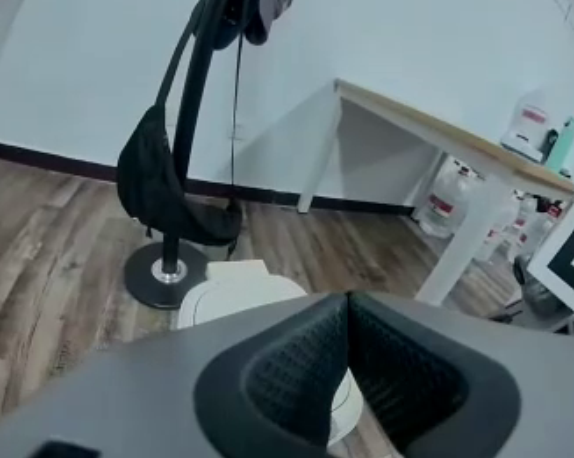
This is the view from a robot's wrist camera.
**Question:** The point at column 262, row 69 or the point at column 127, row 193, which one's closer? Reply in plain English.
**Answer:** The point at column 127, row 193 and the point at column 262, row 69 differ in depth, and the closer of them is the point at column 127, row 193.

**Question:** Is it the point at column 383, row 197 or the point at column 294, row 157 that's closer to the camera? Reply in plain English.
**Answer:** From the camera's viewpoint, the closer of the point at column 383, row 197 and the point at column 294, row 157 is the point at column 294, row 157.

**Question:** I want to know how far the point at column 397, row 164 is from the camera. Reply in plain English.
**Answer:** The camera is separated from the point at column 397, row 164 by 1.59 metres.

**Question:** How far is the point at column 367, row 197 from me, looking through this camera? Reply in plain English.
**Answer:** The camera depth at the point at column 367, row 197 is 1.70 metres.

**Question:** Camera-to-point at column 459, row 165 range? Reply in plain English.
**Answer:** From where the picture was taken, the point at column 459, row 165 is about 1.59 metres away.

